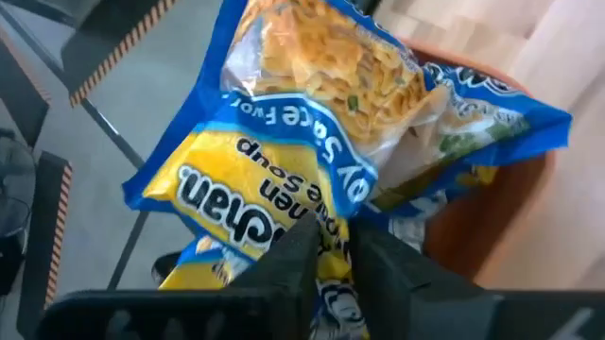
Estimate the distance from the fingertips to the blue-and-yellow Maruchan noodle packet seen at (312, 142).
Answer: 3.1 centimetres.
